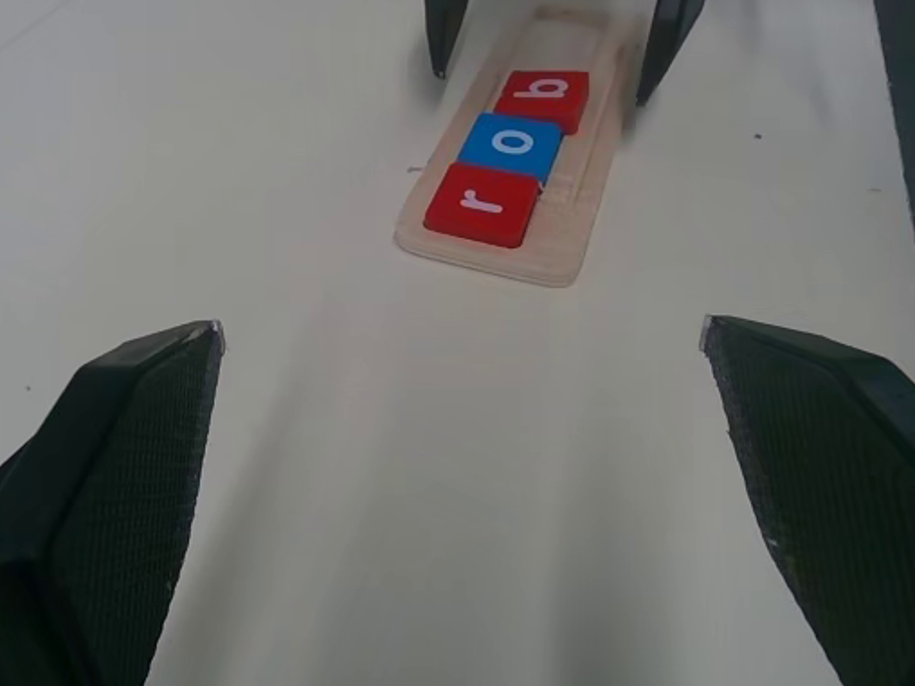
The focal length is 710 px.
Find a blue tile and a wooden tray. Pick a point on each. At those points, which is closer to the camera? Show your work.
Blue tile: pixel (503, 143), depth ≈ 23.9 cm
Wooden tray: pixel (595, 44), depth ≈ 28.8 cm
Depths: 23.9 < 28.8
Closer: blue tile
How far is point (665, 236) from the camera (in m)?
0.217
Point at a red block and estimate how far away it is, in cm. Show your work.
Pixel: (480, 202)
Edges: (436, 192), (530, 214)
Size in the image = √((530 − 436)² + (214 − 192)²) = 97 px
Actual size ≈ 3.0 cm
Distance from the camera = focal length × actual size / size in the image = 710 × 3.0 / 97 = 22.0 cm
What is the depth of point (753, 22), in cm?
29.6
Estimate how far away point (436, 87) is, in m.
0.276
